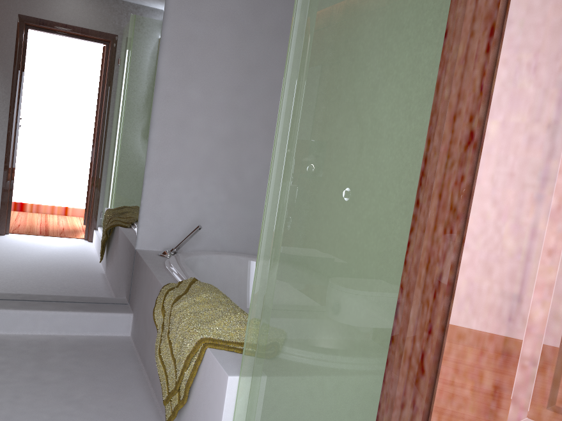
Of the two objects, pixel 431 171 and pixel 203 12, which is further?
pixel 203 12

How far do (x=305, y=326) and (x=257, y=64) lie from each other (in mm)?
2315

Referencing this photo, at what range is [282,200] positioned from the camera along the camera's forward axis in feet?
5.01

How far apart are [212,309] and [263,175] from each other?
1.53m

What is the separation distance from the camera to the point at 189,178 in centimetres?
328

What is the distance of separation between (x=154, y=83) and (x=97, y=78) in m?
0.30

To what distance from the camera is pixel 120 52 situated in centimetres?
301

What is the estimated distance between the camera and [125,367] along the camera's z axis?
2660 mm

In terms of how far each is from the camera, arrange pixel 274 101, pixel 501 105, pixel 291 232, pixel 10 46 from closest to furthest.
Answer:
1. pixel 501 105
2. pixel 291 232
3. pixel 10 46
4. pixel 274 101

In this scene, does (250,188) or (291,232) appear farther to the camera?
(250,188)

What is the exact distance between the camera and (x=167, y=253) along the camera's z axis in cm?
312

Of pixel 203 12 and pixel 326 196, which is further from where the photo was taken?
pixel 203 12

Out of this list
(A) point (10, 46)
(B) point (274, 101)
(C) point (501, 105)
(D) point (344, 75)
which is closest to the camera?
(C) point (501, 105)

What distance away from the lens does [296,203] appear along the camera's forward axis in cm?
144

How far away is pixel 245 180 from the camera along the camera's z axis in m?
3.41

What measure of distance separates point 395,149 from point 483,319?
0.49 m

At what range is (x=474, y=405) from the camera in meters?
0.65

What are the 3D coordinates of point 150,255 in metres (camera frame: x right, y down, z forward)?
(-0.72, 0.25, 3.11)

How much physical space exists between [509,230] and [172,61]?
279 cm

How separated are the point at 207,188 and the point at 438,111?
2.60m

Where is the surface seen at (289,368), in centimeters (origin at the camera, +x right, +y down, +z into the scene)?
(2, 39, 138)

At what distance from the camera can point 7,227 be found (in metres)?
2.92

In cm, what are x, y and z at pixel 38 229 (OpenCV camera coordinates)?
(-129, 10, 298)
